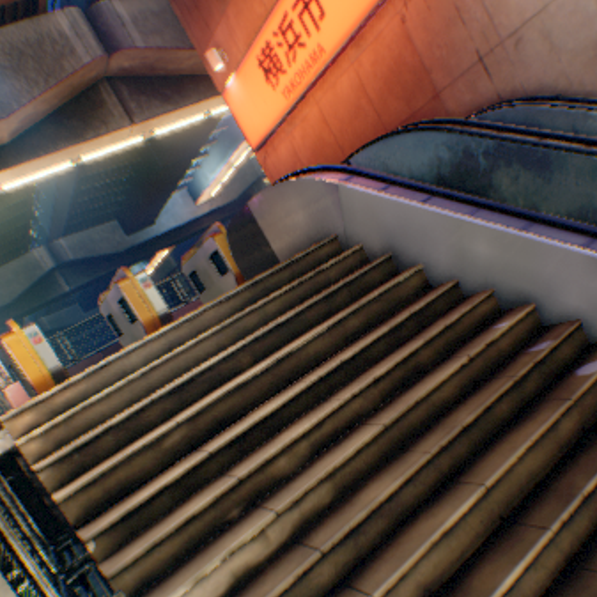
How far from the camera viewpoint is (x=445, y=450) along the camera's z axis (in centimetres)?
381

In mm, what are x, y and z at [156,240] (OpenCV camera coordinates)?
(-9697, -3791, 40392)

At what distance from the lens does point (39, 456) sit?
4.65 meters

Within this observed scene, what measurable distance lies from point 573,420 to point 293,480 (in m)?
2.05

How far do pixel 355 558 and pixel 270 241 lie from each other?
17.6 feet

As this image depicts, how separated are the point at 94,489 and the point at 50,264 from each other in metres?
34.7

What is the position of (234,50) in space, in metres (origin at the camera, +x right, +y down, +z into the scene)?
(-1.47, -5.77, 14.29)

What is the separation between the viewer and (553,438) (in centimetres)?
379

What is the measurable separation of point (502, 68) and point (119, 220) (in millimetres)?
32412

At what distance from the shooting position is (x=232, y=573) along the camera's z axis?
3356 millimetres

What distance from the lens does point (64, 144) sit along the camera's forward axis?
1719 cm

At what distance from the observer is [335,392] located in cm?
468

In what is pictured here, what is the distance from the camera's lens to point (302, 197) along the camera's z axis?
7023mm

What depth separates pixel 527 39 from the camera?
863 centimetres

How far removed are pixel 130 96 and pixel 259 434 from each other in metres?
16.4

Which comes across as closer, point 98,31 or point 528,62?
point 528,62

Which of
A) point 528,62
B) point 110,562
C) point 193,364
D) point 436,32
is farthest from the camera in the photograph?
point 436,32

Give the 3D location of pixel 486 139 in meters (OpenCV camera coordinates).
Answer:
(2.27, -1.87, 6.97)

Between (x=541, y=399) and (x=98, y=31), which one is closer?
(x=541, y=399)

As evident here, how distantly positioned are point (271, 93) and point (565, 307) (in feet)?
34.1

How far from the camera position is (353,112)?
12.1 metres

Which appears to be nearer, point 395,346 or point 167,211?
point 395,346

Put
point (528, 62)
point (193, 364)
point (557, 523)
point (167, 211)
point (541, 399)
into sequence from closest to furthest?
point (557, 523) < point (541, 399) < point (193, 364) < point (528, 62) < point (167, 211)
